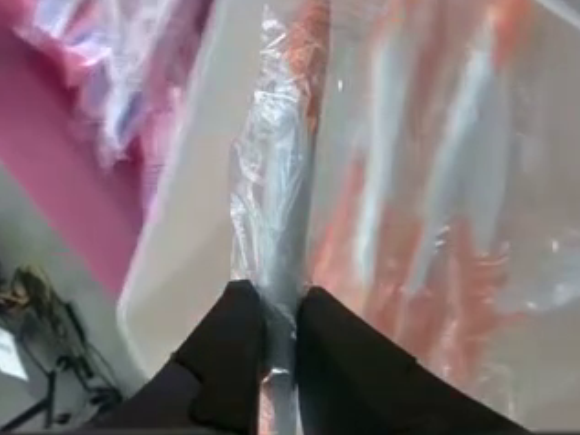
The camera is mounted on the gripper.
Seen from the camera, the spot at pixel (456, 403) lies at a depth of 68 millimeters.
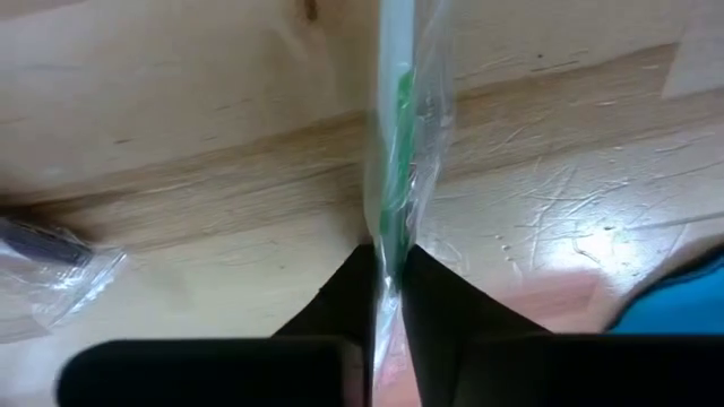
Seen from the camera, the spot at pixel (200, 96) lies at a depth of 74 millimeters.
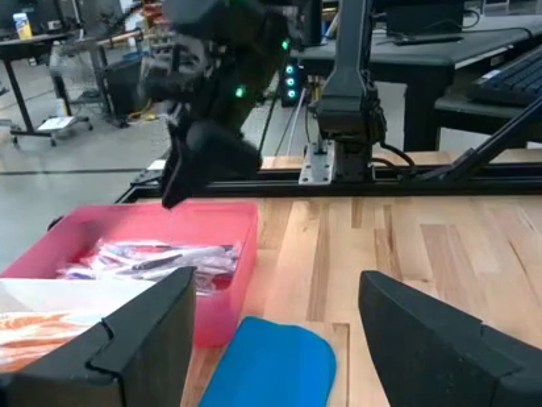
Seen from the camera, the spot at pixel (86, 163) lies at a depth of 3443 millimeters.
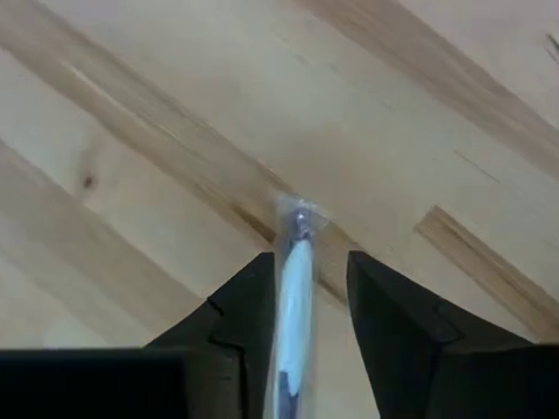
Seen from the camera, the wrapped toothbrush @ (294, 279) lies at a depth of 142 millimeters.
